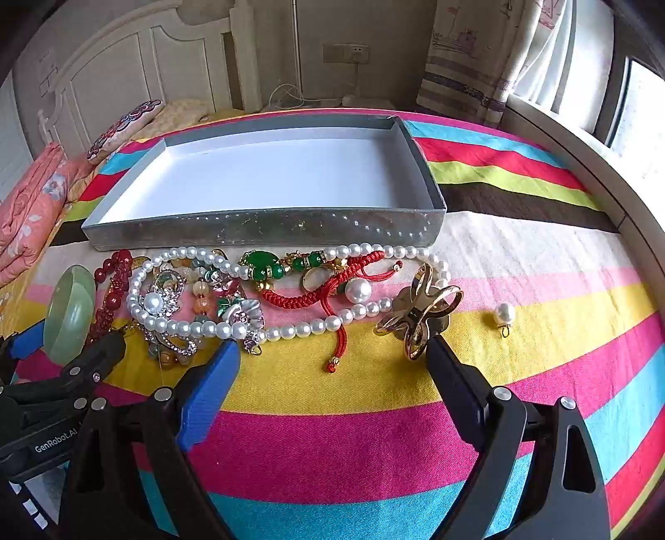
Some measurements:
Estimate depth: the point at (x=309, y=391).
4.2 inches
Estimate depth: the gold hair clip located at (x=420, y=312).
4.5 inches
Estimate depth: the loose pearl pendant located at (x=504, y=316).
4.6 inches
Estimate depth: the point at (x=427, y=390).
4.1 inches
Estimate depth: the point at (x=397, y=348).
4.7 inches
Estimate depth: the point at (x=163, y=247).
6.5 inches
